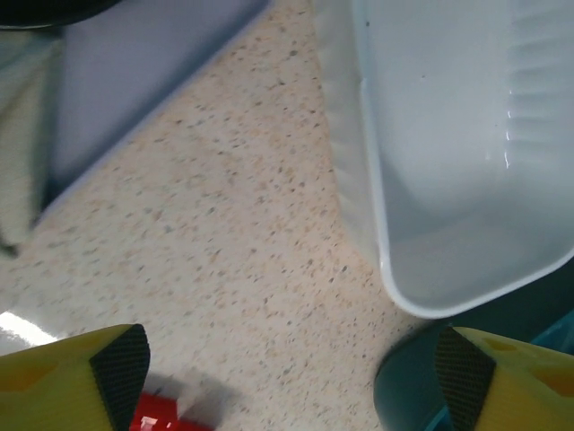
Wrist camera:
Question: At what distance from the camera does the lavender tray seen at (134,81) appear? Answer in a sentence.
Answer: The lavender tray seen at (134,81) lies at roughly 16.4 cm from the camera.

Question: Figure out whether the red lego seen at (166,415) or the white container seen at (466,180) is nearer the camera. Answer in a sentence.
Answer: Measured from the camera, the closer of the white container seen at (466,180) and the red lego seen at (166,415) is the red lego.

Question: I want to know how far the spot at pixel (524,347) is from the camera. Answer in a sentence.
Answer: The camera's distance to the spot at pixel (524,347) comes out to 7.4 cm.

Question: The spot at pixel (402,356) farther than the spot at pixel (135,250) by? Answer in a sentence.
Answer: With the spot at pixel (135,250) set to zero depth, the spot at pixel (402,356) sits at 6.8 cm.

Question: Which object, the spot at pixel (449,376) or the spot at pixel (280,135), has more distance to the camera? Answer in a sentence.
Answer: Of the pair the spot at pixel (449,376) and the spot at pixel (280,135), the one farther out is the spot at pixel (280,135).

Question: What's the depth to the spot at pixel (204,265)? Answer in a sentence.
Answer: The photo places the spot at pixel (204,265) at a depth of 20.3 cm.

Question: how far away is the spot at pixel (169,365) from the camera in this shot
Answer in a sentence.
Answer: The estimated depth of the spot at pixel (169,365) from the camera is 21.3 cm.

